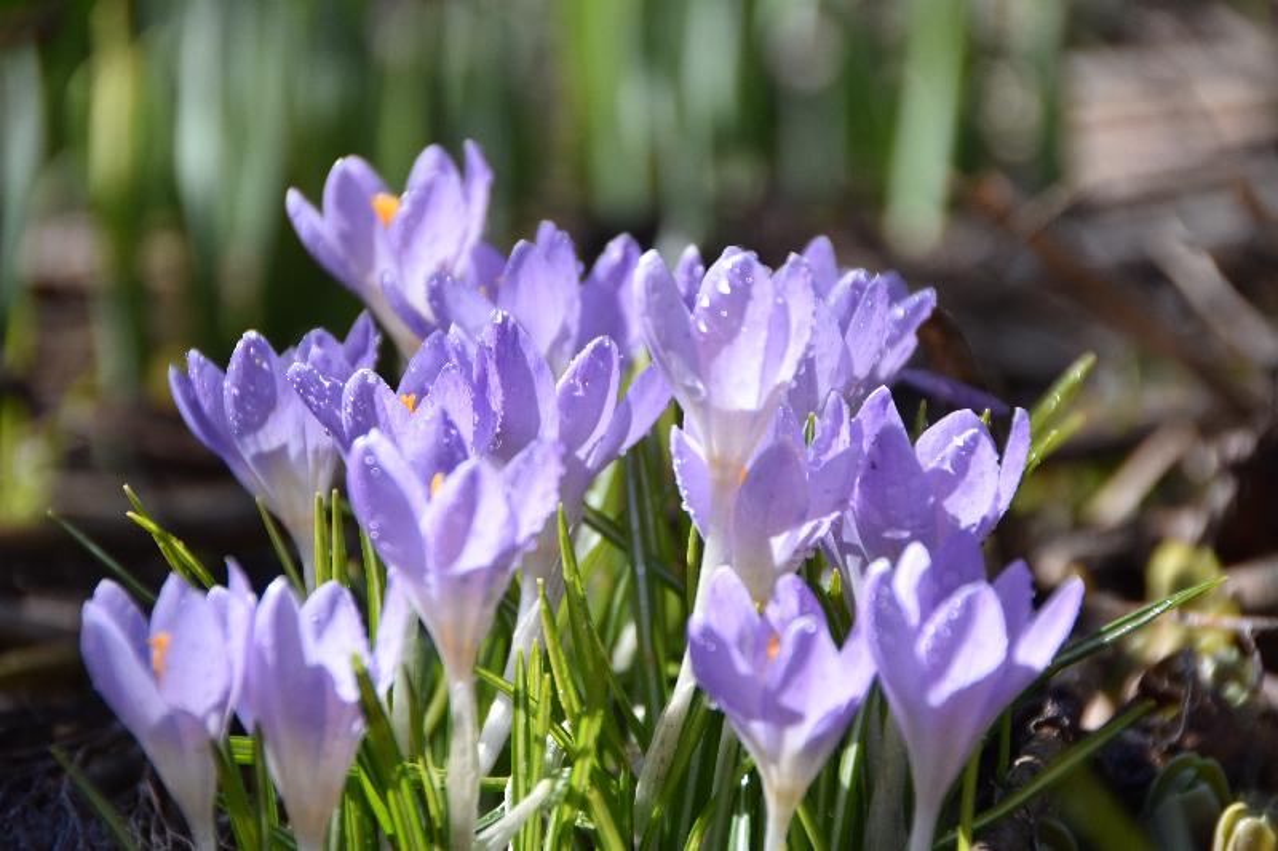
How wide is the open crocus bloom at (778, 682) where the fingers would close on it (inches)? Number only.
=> 1
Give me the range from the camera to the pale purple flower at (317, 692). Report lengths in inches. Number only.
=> 15
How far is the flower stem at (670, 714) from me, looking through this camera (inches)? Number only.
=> 16
